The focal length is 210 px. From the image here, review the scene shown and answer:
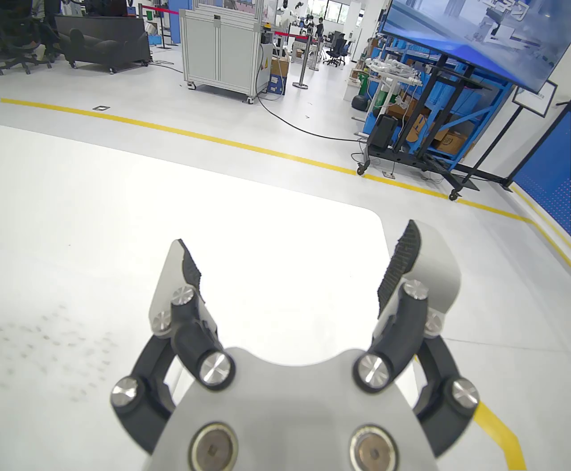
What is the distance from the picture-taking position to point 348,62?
18.494 feet

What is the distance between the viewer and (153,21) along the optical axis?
13.296 feet

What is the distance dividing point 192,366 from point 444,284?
94mm

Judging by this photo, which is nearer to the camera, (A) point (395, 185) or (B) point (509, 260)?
(B) point (509, 260)

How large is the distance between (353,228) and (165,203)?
0.337 metres

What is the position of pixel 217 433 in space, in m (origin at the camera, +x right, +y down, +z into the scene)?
(-0.016, 0.048, 0.045)

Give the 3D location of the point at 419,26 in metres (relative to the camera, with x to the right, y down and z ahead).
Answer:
(0.850, -1.274, 1.272)

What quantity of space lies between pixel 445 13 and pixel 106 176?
198.0cm

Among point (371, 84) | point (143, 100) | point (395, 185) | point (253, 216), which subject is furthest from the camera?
point (371, 84)

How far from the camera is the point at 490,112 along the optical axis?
6.345ft

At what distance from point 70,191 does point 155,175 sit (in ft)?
0.456

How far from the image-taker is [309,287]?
30.1 centimetres

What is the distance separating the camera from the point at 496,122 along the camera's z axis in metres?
2.035

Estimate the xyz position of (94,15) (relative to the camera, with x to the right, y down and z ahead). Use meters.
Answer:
(-2.460, -2.662, 2.319)

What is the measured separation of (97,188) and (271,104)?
2.978 meters

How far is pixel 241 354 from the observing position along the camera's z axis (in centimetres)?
6.1

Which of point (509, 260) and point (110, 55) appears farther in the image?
point (110, 55)

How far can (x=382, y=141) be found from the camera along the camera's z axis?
206.6cm

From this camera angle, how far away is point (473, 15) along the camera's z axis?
116.4cm

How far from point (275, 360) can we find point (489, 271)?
1.734 metres

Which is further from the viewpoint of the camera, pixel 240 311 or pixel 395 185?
pixel 395 185

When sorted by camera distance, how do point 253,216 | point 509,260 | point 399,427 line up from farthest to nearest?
point 509,260 > point 253,216 > point 399,427

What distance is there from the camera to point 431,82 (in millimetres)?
1643
